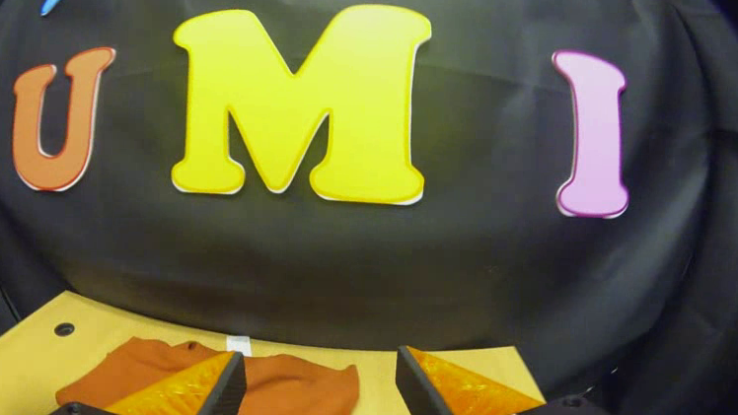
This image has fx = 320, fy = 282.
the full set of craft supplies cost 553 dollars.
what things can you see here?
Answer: there's an orange letter u, a yellow letter m, a pink letter i, a bit of something blue, black fabric, a tan board with a hole, some orange-brown cloth, a small white tag and the gripper's two fingers.
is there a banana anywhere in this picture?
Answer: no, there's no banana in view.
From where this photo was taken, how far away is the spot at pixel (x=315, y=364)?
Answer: 512 millimetres
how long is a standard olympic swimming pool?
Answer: 50 meters
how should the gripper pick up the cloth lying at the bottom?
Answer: pinch a raised fold of it gently and lift slowly so it doesn't snag or drag on the board.
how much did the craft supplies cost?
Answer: 553 dollars
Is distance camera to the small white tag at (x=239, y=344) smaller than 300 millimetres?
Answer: nope
